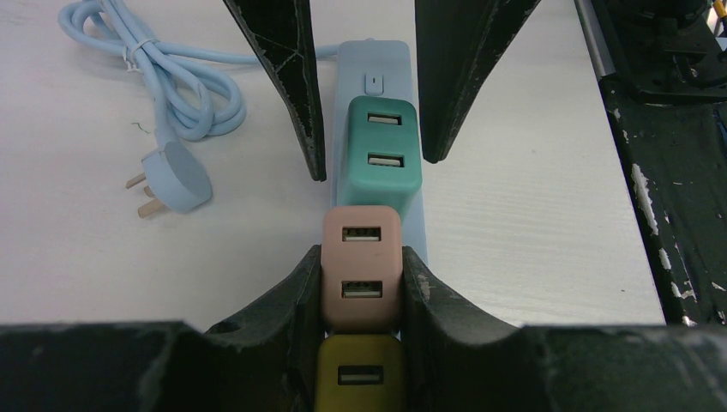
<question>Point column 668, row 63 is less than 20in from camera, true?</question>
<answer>yes</answer>
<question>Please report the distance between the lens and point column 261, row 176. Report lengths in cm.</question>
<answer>From where the picture was taken, point column 261, row 176 is about 22.4cm away.</answer>
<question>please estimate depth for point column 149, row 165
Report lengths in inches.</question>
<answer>The z-distance from the camera to point column 149, row 165 is 7.4in.</answer>
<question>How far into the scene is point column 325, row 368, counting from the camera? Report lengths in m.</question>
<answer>From the viewpoint of this photo, point column 325, row 368 is 0.102m away.</answer>
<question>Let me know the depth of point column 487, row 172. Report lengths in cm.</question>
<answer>From where the picture was taken, point column 487, row 172 is about 22.2cm away.</answer>
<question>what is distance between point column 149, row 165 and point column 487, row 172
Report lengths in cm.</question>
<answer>The distance from point column 149, row 165 to point column 487, row 172 is 18.6cm.</answer>
